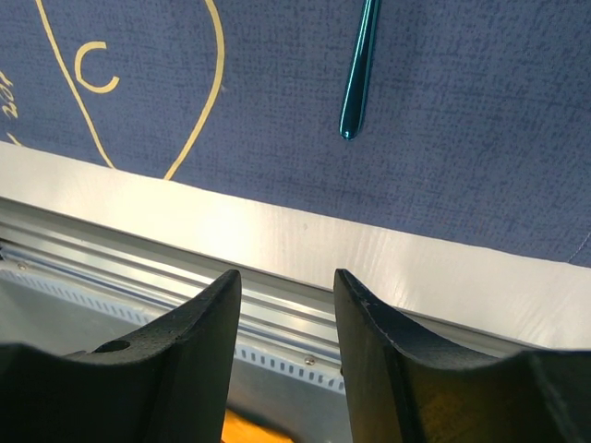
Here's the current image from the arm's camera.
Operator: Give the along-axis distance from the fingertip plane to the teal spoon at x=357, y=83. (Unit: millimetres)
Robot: It's 83 mm.
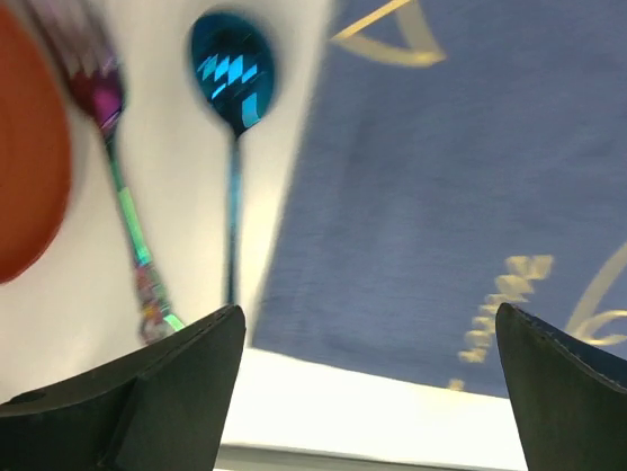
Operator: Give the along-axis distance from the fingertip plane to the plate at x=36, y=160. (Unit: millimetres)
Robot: It's 81 mm.
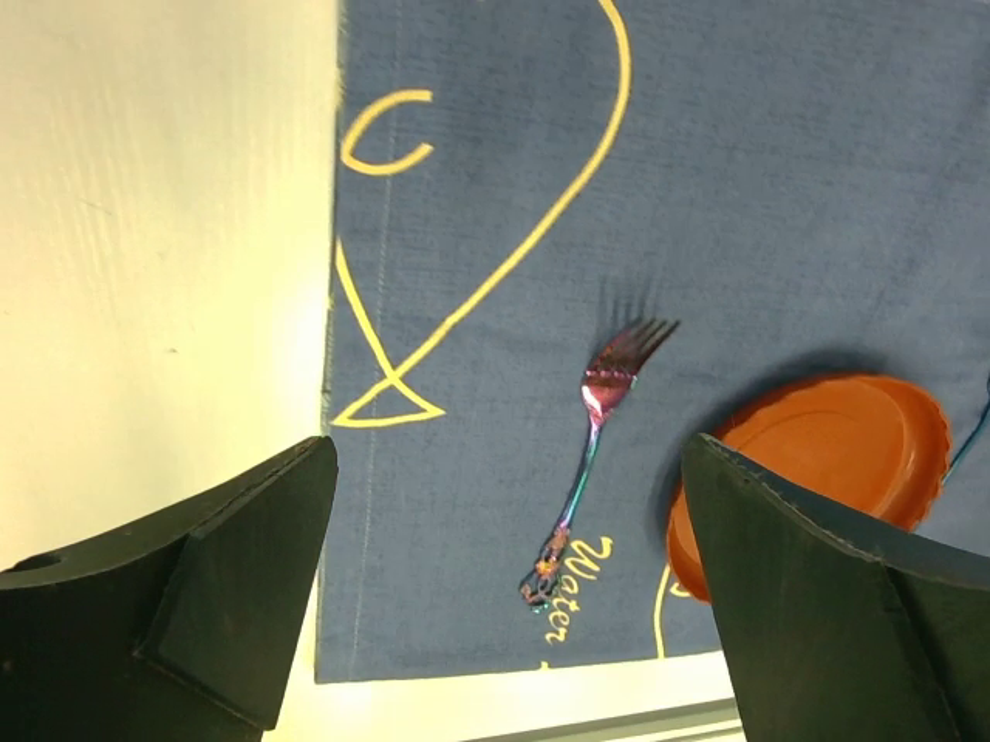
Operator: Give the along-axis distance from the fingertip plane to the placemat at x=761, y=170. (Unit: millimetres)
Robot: It's 153 mm.
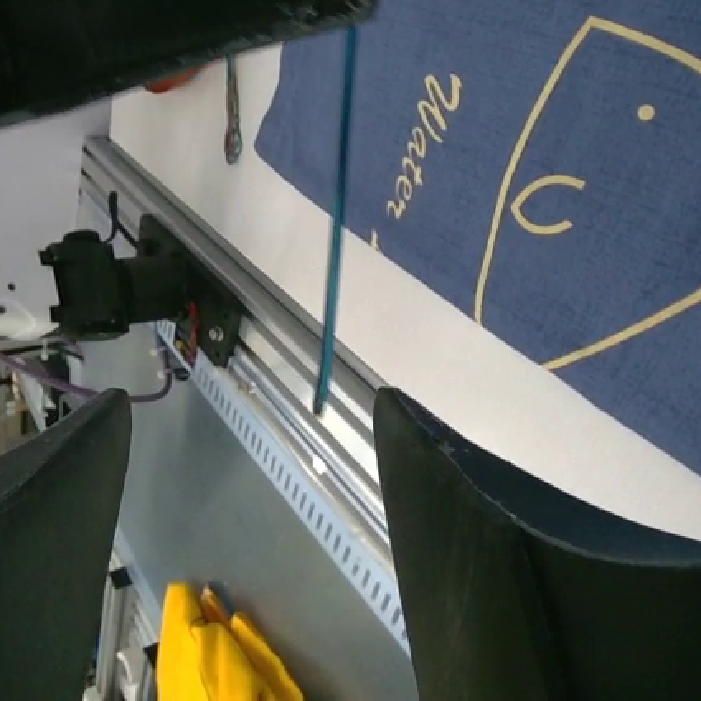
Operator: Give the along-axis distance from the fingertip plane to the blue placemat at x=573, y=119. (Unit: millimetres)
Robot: It's 170 mm.
